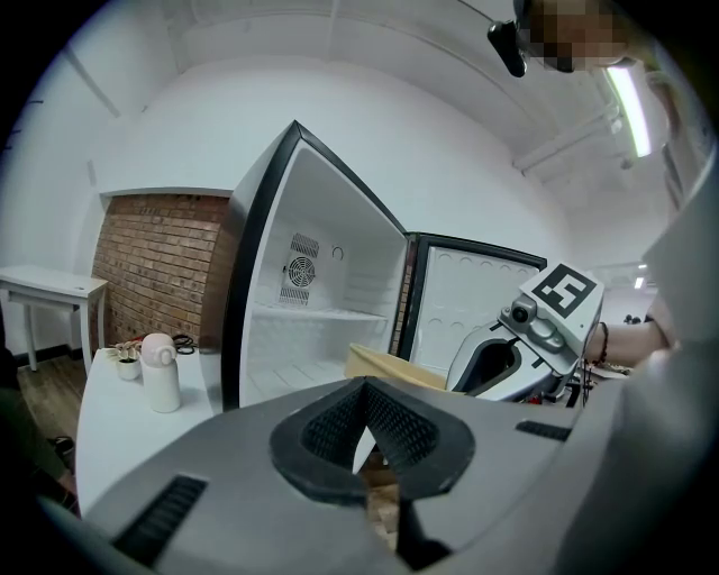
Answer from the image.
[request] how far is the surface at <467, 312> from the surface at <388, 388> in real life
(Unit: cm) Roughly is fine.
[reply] About 41 cm.
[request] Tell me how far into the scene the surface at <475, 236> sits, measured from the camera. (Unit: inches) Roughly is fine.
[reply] About 40 in.
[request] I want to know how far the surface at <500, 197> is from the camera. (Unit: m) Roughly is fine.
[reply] About 1.12 m.
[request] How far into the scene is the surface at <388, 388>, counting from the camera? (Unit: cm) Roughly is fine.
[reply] About 9 cm.
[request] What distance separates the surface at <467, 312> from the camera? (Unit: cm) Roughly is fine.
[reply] About 40 cm.
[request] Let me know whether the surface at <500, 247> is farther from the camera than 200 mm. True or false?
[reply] True.
